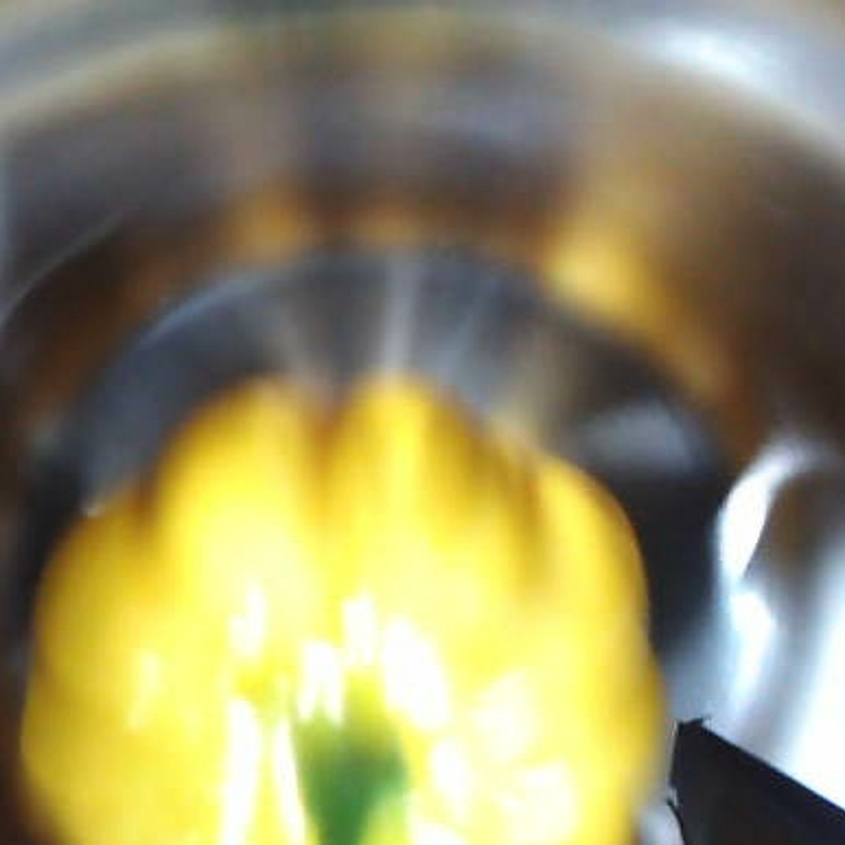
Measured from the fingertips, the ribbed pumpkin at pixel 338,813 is 23mm away.
